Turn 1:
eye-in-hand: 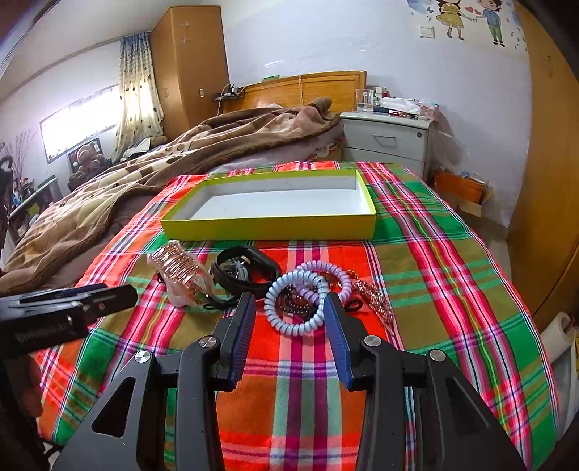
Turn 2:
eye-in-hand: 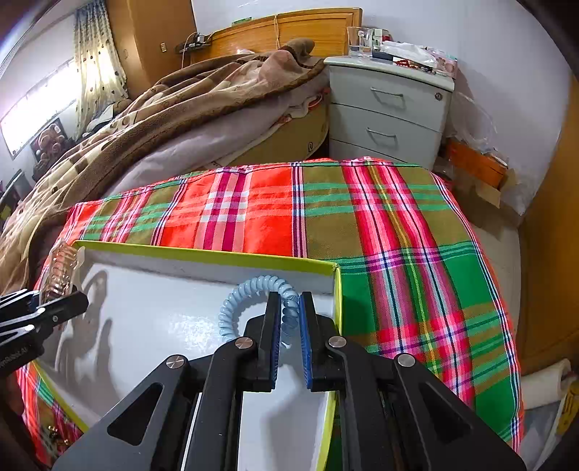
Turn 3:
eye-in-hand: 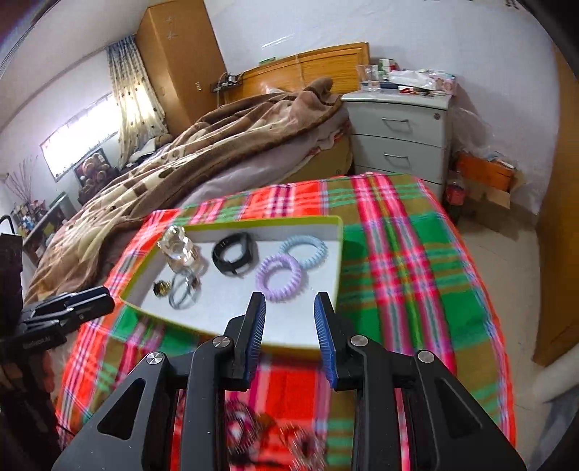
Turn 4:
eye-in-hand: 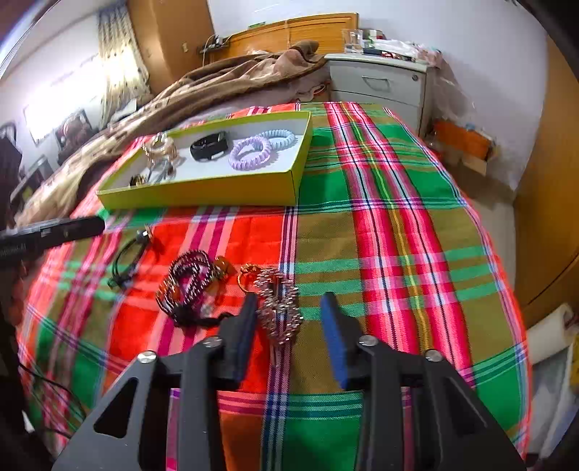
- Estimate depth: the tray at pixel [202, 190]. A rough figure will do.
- about 18 centimeters
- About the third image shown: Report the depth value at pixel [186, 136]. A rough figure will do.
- about 117 centimeters
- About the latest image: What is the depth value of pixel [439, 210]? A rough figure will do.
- about 16 centimeters
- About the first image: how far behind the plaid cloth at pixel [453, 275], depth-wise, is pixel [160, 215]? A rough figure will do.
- about 18 centimeters
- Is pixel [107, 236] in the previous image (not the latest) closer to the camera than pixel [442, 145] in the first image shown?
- yes
